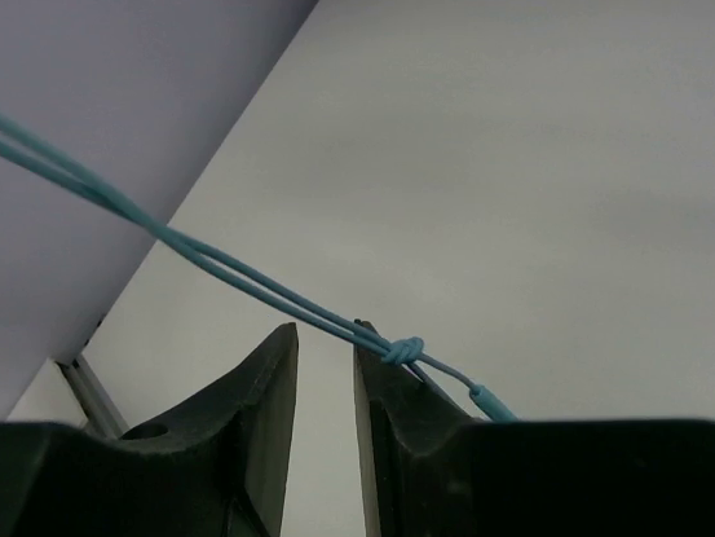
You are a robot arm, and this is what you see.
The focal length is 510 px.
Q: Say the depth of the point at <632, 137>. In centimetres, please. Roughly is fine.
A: 33 cm
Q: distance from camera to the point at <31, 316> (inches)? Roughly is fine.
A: 26 in
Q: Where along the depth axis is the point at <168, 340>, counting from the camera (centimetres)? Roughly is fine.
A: 53 cm
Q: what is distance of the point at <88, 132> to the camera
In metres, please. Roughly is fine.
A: 0.64 m
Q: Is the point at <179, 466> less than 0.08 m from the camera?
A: yes
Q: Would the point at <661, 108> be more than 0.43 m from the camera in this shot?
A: no
